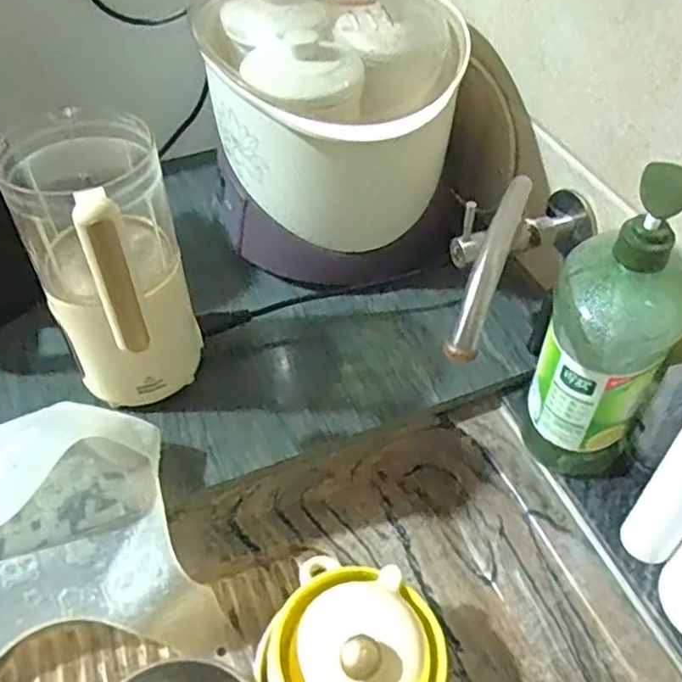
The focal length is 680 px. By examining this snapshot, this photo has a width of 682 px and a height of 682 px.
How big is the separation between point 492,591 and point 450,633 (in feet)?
0.18

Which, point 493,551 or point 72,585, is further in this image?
point 493,551

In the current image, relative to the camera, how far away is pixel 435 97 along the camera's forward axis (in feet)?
1.90

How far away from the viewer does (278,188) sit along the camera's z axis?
0.64m

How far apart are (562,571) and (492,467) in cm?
10.1

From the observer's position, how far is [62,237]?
545 millimetres

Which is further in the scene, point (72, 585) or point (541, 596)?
point (541, 596)

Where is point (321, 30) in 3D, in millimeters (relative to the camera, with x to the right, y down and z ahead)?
(-17, -272, 586)

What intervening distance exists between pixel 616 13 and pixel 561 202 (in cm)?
17.8

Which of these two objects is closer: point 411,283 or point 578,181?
point 578,181

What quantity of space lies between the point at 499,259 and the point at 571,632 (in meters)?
0.33

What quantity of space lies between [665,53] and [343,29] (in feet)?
0.82

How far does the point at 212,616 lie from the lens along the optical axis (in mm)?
552

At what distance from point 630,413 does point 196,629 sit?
0.38m

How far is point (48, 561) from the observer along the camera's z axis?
528 millimetres

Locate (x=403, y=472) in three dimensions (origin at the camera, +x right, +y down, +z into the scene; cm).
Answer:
(6.3, 13.1, 68.3)

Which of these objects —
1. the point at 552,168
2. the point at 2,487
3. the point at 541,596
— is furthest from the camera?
the point at 552,168

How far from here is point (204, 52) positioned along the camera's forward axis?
615mm

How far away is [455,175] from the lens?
2.415ft

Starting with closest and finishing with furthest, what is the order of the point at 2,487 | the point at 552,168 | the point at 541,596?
the point at 2,487, the point at 541,596, the point at 552,168

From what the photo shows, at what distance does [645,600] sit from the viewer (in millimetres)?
518

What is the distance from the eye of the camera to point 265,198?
0.65 metres

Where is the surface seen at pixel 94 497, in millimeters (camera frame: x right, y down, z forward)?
(-195, 124, 557)
